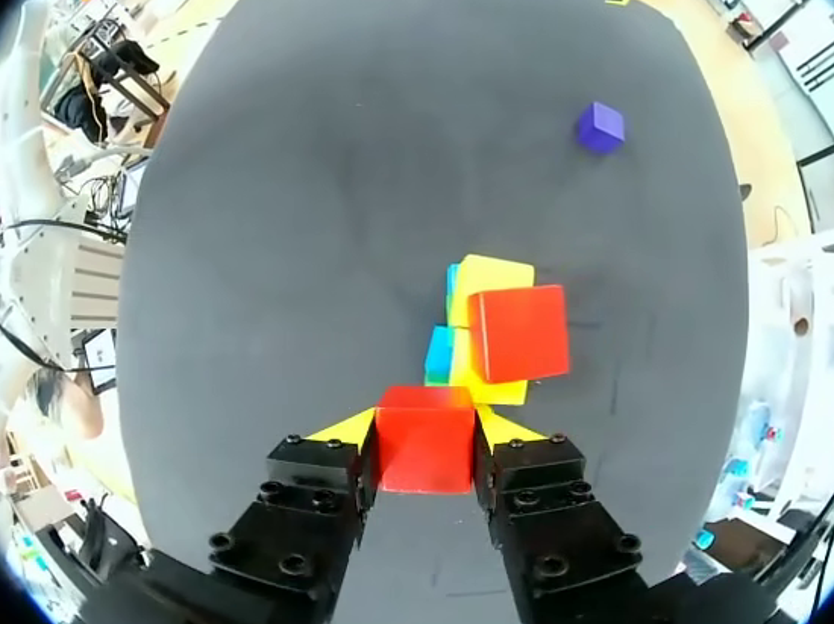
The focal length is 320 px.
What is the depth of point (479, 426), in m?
0.089
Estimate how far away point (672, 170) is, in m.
0.241
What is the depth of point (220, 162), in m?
0.214
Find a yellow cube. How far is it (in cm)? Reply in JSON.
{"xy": [479, 273], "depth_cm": 13.0}
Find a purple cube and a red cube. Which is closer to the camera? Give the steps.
Purple cube: at (601, 132), depth ≈ 20.9 cm
Red cube: at (520, 336), depth ≈ 10.0 cm
Depths: 10.0 < 20.9
Closer: red cube
